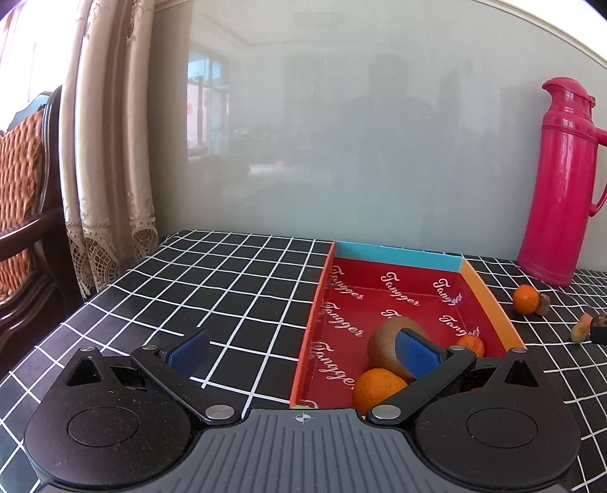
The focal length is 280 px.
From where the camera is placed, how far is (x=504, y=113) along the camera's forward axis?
383mm

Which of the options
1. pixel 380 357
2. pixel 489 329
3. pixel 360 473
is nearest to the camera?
pixel 360 473

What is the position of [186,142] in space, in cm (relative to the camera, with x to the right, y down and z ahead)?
(-24.4, -24.8, 51.9)

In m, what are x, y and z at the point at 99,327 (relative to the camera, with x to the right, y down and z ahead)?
(-0.221, 0.072, 0.242)

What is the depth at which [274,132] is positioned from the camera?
0.488 meters

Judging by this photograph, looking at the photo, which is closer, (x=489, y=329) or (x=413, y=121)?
(x=489, y=329)

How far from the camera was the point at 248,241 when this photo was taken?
48.2 centimetres

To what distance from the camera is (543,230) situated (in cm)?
36.9

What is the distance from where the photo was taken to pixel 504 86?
35.9 cm

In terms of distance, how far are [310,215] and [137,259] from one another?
1.276ft

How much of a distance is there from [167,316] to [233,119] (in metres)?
0.397

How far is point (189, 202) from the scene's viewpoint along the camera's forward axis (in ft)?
1.879

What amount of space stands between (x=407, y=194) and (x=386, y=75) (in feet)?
0.745

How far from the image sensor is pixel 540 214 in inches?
14.72

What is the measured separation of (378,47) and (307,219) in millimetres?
363

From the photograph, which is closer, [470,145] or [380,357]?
[380,357]

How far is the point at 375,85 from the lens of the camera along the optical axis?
42.2 centimetres
